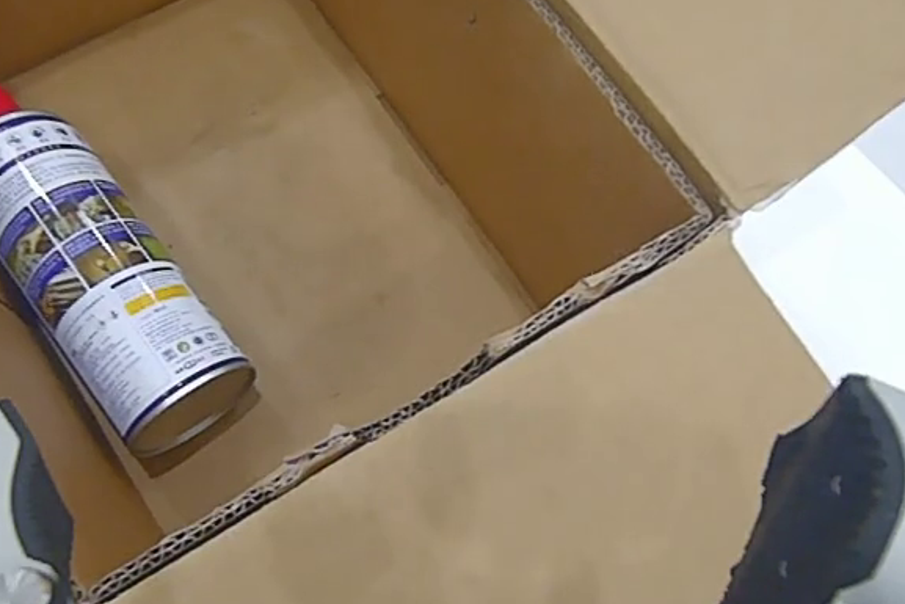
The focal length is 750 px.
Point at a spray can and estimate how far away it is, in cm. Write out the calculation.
Location: (104, 259)
Edges: (25, 310), (144, 221)
Size in pixels = sqrt((144 - 25)^2 + (310 - 221)^2) = 149 px
Actual size: about 6.5 cm
Depth = focal length * actual size / size in pixels = 750 * 6.5 / 149 = 32.7 cm
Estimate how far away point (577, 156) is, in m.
0.29
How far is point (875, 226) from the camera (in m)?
0.43
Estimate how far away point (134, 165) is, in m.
0.40
